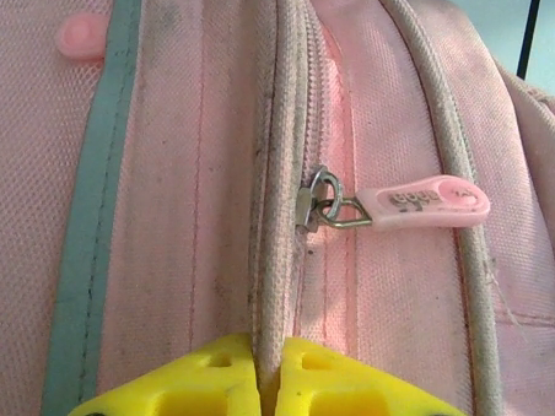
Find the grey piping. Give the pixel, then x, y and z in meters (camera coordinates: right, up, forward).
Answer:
(275, 259), at (0.000, -0.009, 0.087)

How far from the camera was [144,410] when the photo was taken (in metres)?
0.07

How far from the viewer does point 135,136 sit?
0.12m

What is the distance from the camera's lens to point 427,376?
4.09 inches

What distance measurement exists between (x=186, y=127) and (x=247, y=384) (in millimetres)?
63

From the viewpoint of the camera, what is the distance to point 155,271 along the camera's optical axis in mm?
105

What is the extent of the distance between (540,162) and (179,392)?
0.388ft

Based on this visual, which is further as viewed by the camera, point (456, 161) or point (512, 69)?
point (512, 69)

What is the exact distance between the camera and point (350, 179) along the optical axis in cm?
11.2

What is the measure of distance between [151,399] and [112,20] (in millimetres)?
102

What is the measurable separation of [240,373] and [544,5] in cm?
24.6

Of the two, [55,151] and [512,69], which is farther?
[512,69]

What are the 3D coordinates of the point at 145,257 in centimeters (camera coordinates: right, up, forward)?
(-2.9, -1.1, 10.7)

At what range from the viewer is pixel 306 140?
0.10 metres

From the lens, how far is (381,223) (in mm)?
104

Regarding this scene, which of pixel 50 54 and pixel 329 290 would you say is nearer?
pixel 329 290

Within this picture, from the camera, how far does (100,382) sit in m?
0.10

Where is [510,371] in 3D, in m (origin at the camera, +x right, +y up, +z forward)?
(0.057, -0.040, 0.124)
